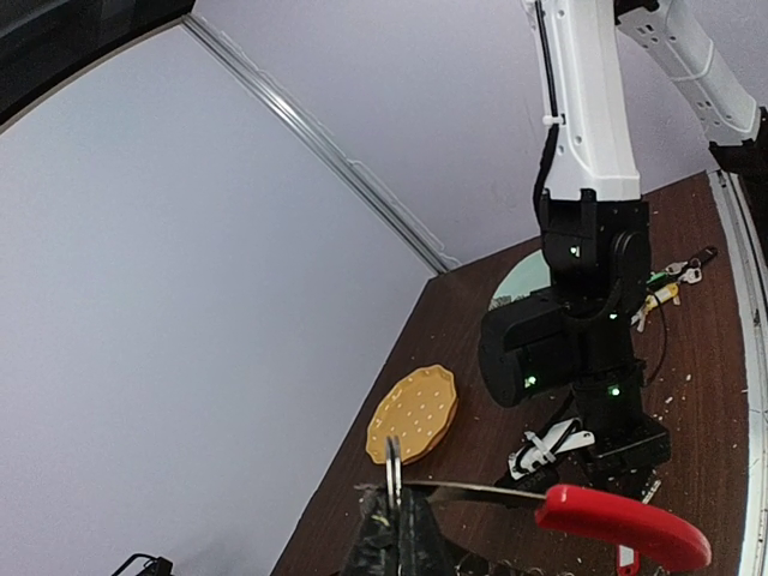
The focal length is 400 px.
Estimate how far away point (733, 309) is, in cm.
34.6
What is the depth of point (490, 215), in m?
0.880
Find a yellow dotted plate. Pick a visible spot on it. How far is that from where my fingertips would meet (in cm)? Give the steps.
Where the fingertips would meet: at (399, 506), depth ≈ 9.3 cm
Yellow dotted plate: at (417, 411), depth ≈ 66.4 cm
Forward = object depth − fingertip depth = 66.4 − 9.3 = 57.1 cm
Right of the fingertips ≈ 3.5 cm
Down from the fingertips ≈ 13.5 cm
Total distance = √(forward² + right² + down²) = √(57.1² + 3.5² + 13.5²) = 58.8 cm
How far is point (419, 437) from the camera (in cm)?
60.5
